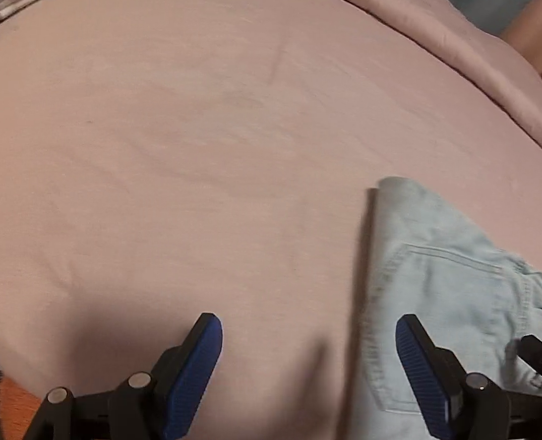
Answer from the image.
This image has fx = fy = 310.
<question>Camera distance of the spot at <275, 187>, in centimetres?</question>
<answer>19.9</answer>
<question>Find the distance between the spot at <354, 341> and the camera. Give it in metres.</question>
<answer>0.160</answer>
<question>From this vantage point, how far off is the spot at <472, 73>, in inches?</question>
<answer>20.8</answer>
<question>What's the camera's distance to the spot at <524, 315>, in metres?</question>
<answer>0.157</answer>
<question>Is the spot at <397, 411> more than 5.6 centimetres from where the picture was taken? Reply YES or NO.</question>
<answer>YES</answer>
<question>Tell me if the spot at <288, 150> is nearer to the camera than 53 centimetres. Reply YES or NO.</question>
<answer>YES</answer>
